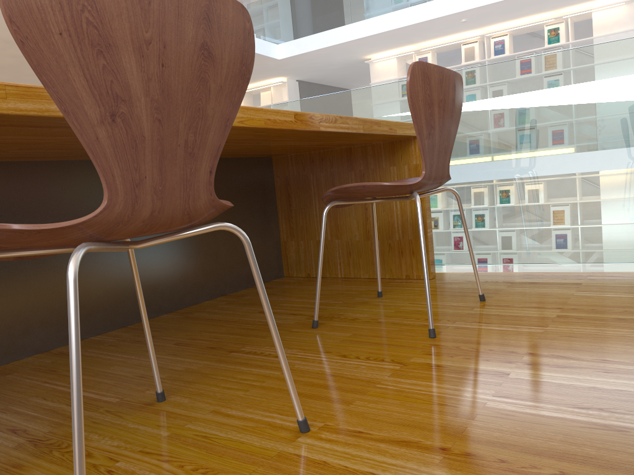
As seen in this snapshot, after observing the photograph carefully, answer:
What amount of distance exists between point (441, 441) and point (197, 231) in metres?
0.49

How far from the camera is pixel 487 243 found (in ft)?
7.06

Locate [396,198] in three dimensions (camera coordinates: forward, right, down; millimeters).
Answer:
(1595, 231, -114)

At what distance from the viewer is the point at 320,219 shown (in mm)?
2399

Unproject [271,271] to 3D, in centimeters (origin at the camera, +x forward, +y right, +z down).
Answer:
(248, -21, 15)

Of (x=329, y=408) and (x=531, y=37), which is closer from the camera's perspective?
(x=329, y=408)

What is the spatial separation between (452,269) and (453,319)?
5.92m

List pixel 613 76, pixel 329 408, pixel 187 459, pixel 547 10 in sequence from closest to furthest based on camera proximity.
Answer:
pixel 187 459, pixel 329 408, pixel 613 76, pixel 547 10

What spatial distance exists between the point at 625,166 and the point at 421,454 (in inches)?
59.9

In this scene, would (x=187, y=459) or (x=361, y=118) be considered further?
(x=361, y=118)

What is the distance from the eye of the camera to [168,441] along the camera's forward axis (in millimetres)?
931

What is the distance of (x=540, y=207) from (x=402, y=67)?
710 cm

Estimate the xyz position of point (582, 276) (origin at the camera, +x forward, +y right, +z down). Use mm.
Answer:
(1936, 938, 139)

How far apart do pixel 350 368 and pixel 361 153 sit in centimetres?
122

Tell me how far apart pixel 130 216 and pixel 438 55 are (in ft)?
34.5

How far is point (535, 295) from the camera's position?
5.67ft

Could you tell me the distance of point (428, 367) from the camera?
3.85 feet

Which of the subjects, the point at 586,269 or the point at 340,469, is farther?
the point at 586,269

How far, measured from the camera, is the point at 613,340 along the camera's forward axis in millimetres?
1232

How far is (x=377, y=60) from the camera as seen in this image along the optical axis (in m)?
8.59

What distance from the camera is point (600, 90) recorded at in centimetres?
190

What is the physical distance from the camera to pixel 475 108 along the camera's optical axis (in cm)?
211

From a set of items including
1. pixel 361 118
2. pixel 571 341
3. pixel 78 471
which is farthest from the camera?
pixel 361 118
